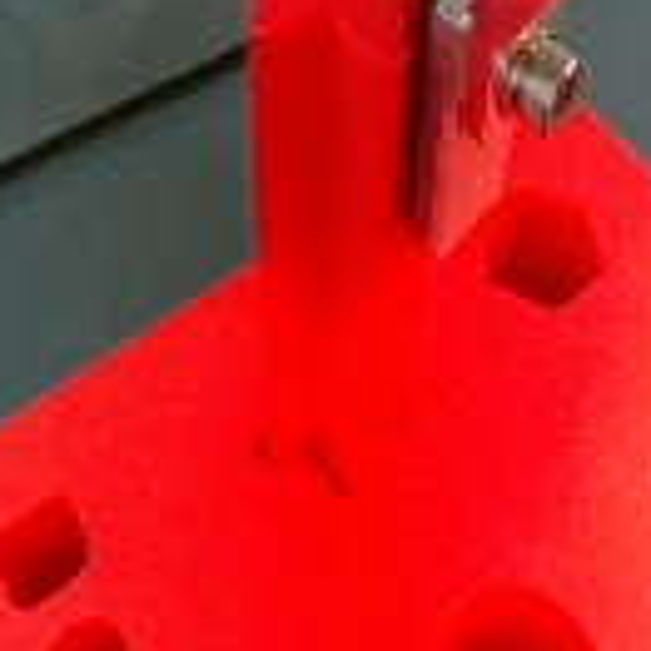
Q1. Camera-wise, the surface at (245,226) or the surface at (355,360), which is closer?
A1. the surface at (355,360)

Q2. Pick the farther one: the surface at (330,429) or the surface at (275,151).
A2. the surface at (330,429)

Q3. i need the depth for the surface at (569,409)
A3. 18.8 cm

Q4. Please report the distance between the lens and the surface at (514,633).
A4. 17.6 cm

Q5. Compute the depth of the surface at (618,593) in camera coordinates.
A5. 16.5 cm

